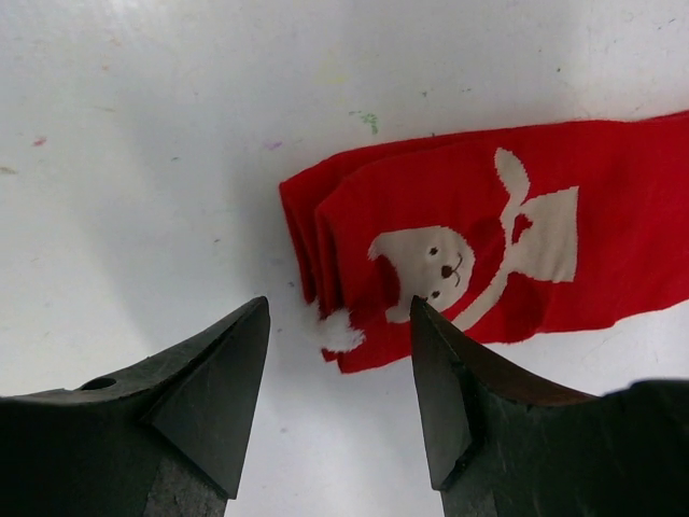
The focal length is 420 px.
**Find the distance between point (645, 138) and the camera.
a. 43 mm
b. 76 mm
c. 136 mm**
c

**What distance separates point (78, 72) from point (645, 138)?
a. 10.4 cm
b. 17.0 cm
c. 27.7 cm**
b

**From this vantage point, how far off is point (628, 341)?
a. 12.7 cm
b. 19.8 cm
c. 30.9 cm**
b

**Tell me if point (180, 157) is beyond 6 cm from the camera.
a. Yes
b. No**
a

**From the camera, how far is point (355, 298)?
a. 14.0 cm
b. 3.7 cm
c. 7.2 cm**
a

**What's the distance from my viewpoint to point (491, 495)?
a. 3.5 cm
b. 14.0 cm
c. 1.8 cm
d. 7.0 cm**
d

